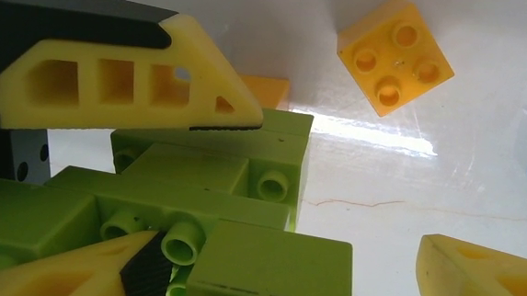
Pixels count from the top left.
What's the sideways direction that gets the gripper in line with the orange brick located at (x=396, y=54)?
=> right
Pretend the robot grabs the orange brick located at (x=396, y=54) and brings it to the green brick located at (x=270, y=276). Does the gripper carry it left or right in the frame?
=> left
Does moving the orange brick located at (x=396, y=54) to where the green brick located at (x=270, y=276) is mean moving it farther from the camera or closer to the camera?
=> closer
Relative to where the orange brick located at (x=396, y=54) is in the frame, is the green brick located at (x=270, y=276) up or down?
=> down
